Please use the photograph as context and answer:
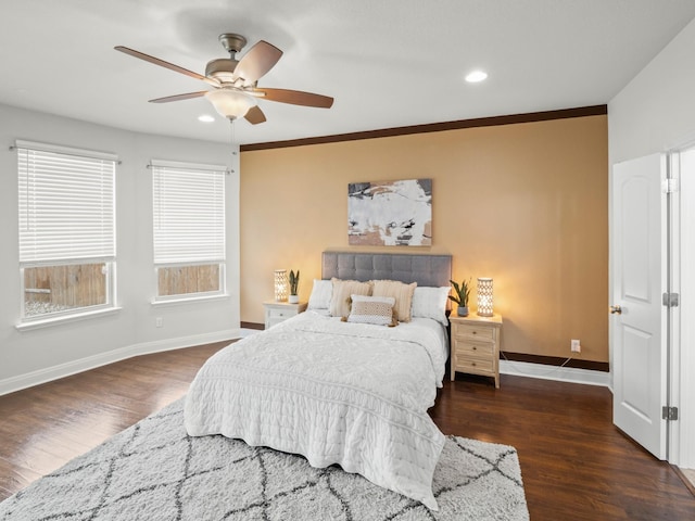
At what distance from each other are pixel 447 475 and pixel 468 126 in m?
3.38

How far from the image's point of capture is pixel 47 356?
3.94 meters

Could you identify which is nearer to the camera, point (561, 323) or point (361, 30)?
point (361, 30)

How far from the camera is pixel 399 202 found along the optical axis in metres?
4.46

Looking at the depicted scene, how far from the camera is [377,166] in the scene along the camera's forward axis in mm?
4598

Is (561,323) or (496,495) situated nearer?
(496,495)

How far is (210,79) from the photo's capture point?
229 centimetres

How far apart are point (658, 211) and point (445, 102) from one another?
193 cm

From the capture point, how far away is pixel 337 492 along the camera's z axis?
2146 mm

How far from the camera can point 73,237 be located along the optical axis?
418 cm

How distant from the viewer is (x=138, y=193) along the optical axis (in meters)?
4.71

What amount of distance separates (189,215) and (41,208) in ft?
5.06

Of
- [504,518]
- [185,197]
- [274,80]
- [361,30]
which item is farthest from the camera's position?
[185,197]

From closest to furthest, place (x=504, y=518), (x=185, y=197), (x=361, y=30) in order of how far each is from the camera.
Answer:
(x=504, y=518)
(x=361, y=30)
(x=185, y=197)

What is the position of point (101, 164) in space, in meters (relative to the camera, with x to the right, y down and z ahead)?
(-2.80, -1.10, 4.40)

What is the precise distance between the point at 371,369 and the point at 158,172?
3902 mm

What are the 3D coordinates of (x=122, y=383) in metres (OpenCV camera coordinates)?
(-2.24, 1.22, 3.83)

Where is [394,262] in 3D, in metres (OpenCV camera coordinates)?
(0.55, 0.02, 4.46)

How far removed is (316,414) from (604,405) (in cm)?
259

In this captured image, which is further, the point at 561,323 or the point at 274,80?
the point at 561,323

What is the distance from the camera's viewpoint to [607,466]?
7.94 feet

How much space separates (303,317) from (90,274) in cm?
255

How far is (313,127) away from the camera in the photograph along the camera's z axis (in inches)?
175
